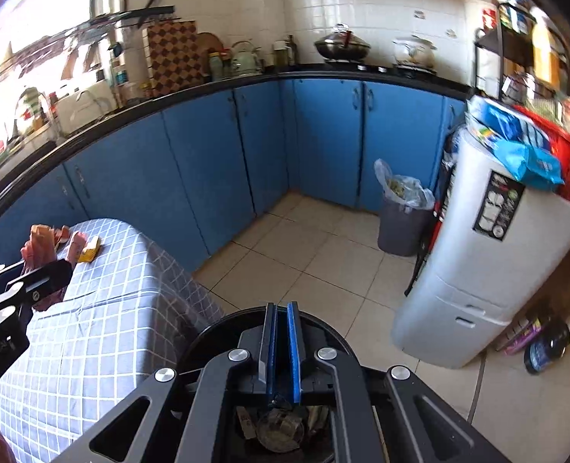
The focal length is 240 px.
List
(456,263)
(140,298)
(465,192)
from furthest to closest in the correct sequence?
(456,263)
(465,192)
(140,298)

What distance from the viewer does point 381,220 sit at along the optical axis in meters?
1.042

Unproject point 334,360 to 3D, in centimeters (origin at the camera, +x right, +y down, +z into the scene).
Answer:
(1.7, 4.3, 7.0)

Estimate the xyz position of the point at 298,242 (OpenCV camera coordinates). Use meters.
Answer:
(0.069, 0.054, 1.180)

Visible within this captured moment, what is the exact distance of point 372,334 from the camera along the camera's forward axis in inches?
30.03

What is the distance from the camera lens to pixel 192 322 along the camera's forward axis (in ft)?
0.952

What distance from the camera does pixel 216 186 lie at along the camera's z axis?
996 mm

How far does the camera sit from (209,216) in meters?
1.013

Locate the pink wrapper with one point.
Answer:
(35, 245)

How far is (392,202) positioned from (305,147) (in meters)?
0.602

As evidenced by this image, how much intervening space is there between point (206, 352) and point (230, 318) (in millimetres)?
61

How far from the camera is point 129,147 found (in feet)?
1.961

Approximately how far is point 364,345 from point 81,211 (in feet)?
3.404

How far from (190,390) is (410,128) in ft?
3.777

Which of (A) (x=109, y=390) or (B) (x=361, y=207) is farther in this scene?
(B) (x=361, y=207)

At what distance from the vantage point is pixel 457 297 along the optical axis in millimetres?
461

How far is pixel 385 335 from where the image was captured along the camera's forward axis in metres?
0.751

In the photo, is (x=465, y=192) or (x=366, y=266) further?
(x=366, y=266)
